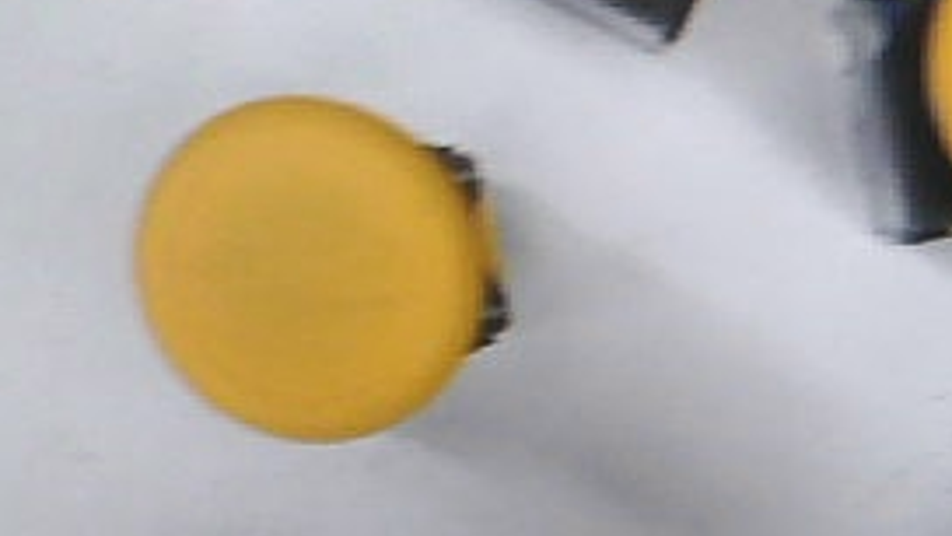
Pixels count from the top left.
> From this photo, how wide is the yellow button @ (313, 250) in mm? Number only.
38
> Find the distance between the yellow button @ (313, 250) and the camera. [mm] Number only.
188
